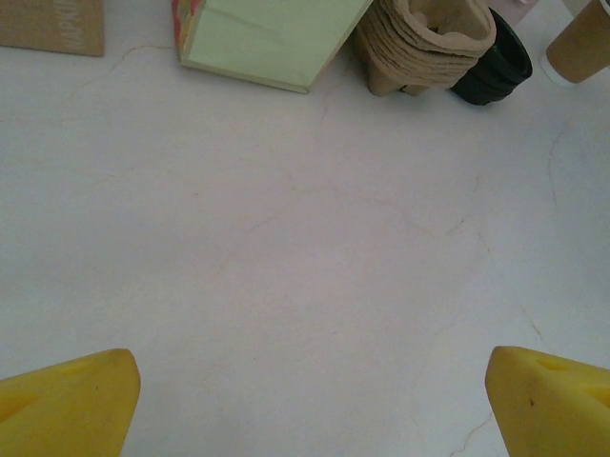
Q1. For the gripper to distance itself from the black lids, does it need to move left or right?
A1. Left

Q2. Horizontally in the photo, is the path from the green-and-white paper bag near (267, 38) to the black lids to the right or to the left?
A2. Right

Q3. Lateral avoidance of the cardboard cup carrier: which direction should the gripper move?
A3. Left

